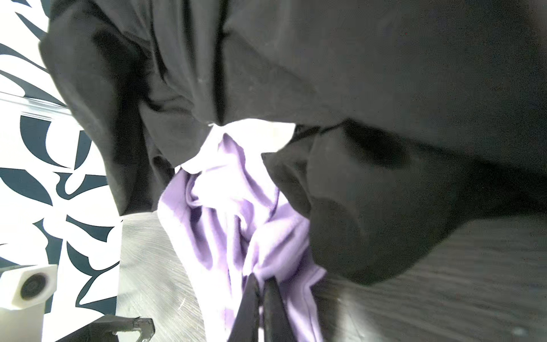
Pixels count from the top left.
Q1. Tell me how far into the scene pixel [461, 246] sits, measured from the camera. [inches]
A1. 3 inches.

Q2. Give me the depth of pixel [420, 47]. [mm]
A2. 33 millimetres.

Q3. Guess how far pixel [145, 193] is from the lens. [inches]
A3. 6 inches.

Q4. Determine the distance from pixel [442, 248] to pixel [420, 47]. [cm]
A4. 7 centimetres.

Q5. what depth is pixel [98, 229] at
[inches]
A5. 22 inches.

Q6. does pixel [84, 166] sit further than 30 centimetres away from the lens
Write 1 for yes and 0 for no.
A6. 1

